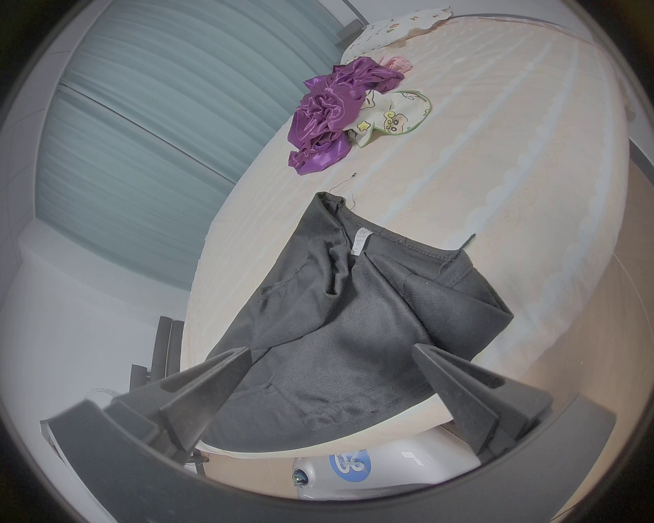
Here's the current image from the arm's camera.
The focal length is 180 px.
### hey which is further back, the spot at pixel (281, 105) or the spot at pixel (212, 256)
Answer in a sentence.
The spot at pixel (281, 105) sits farther back.

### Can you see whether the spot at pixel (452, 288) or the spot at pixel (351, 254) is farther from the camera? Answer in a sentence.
I'd go with the spot at pixel (351, 254).

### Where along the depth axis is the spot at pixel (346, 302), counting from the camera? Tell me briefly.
About 16.0 cm from the camera.

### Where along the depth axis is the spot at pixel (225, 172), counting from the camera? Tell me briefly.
Close to 133.6 cm.

